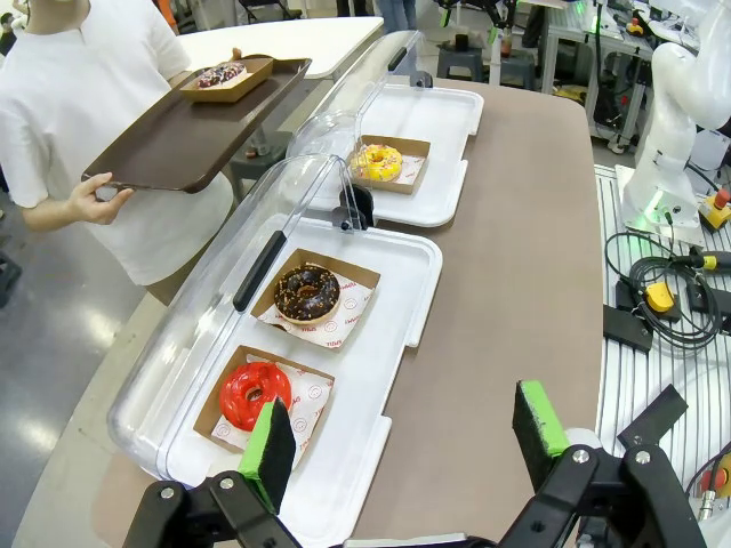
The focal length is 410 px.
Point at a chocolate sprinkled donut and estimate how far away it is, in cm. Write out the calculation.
Location: (308, 291)
Edges: (275, 293), (339, 293)
Span in pixels = 339 − 275 = 64 px
True span ≈ 8.9 cm
Depth = focal length × true span ÷ span in pixels = 410 × 8.9 ÷ 64 = 57.0 cm
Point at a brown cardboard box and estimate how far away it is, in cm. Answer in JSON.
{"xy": [209, 416], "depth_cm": 47.7}
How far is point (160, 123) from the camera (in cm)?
57.1
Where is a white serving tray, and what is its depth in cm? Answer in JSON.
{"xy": [328, 485], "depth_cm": 43.0}
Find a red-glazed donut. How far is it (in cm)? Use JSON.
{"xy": [257, 383], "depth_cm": 48.6}
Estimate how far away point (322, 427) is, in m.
0.475
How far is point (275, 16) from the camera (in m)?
2.906
